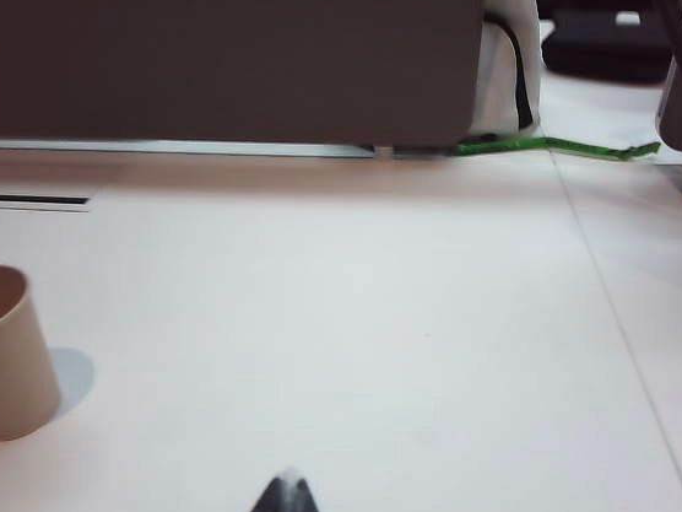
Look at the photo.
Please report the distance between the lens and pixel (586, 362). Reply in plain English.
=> 15.8 inches.
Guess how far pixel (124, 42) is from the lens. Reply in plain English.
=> I'd estimate 24.9 inches.
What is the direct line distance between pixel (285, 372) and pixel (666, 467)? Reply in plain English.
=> Somewhere around 9.7 inches.
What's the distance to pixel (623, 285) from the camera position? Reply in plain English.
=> Roughly 18.7 inches.
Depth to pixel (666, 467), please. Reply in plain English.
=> Roughly 12.9 inches.
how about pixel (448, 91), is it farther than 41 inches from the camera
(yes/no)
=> no
